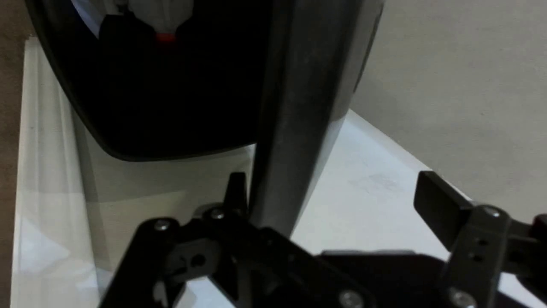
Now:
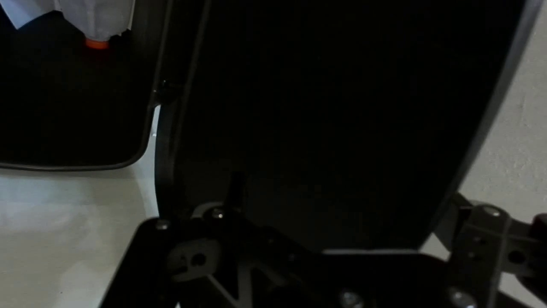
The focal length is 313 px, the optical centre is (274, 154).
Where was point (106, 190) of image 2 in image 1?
[248, 164]
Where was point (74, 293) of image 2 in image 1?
hidden
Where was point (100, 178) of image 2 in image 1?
[239, 155]
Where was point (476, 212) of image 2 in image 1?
on the gripper
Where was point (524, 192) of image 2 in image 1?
out of view
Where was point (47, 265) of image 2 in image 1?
hidden
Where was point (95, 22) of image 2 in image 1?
[168, 14]
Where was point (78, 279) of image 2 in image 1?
hidden
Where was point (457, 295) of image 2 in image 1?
on the gripper
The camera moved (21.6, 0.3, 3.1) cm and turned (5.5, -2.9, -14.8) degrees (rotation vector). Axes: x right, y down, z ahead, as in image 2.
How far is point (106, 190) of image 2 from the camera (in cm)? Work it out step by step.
Same point in image 1: (248, 164)
Lens distortion: small
Without the rotation = (248, 164) rotated by (-5.5, 2.9, 14.8) degrees = (258, 189)
Shift in x = 258 - 106 = 152 px
Pixels from centre = 258 - 274 = -16 px
Depth = (focal length × move right - pixels from centre × move ahead) / shift = (313 × 21.6 - (-16) × 3.1) / 152 = (6760.8 - (-49.6)) / 152 = 6810.4 / 152 = 44.8 cm
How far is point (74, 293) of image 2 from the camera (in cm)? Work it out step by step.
Same point in image 1: hidden, so can't triangulate
Depth ≈ 44.0 cm
